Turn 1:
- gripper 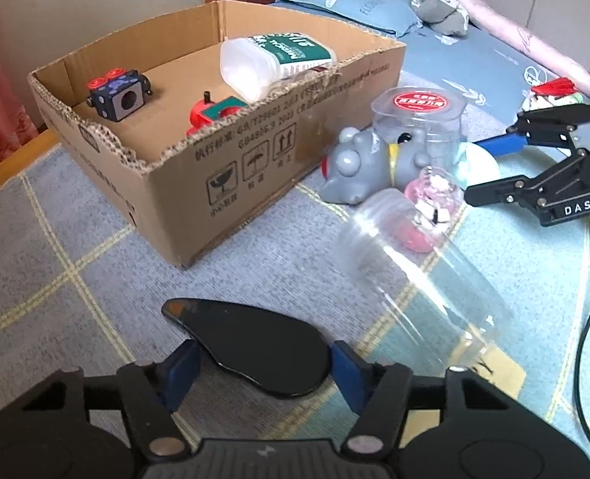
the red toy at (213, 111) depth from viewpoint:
0.18 meters.
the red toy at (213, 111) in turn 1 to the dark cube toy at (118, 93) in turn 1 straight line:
0.13 meters.
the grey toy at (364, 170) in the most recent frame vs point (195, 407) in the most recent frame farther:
The grey toy at (364, 170) in the most recent frame.
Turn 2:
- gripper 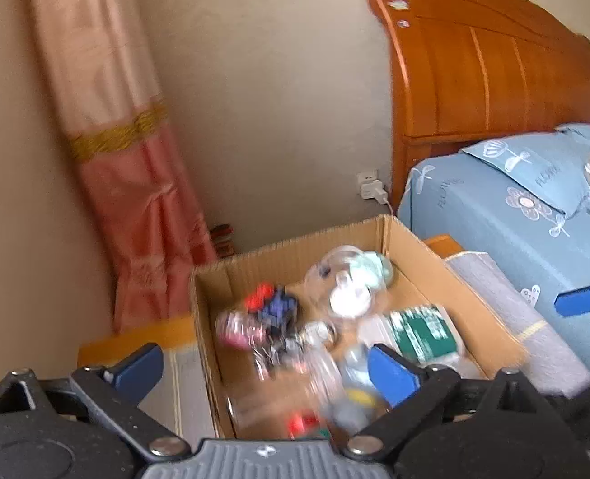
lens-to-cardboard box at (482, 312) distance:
0.27 meters.
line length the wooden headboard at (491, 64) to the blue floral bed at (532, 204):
0.57 meters.
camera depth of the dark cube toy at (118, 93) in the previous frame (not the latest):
0.23 meters.
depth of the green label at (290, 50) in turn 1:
0.25 meters.
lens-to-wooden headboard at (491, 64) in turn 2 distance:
0.95 meters.
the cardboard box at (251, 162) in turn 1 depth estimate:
0.18 meters.
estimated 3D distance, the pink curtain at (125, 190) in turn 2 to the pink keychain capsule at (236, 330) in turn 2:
0.48 meters.
